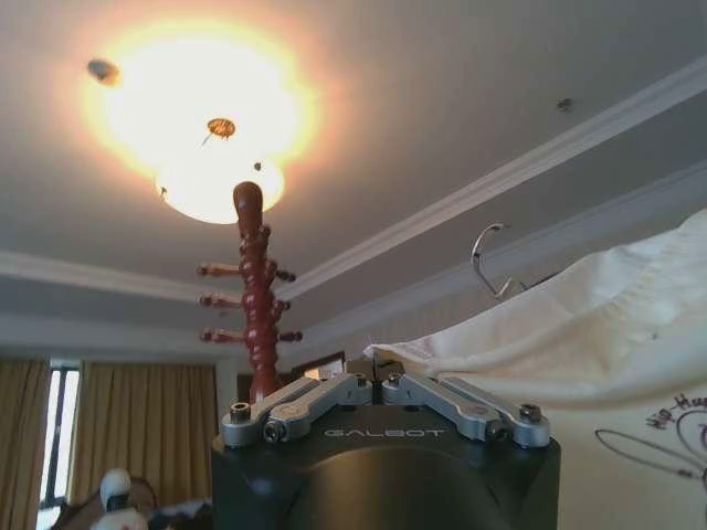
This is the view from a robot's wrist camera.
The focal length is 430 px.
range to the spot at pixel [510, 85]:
2.20 meters.
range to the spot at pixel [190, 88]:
1.92 meters.
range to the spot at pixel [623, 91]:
2.36 meters.
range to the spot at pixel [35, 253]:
3.01 meters.
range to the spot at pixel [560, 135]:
2.66 meters.
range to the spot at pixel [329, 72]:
1.96 meters.
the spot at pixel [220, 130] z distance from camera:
2.15 meters.
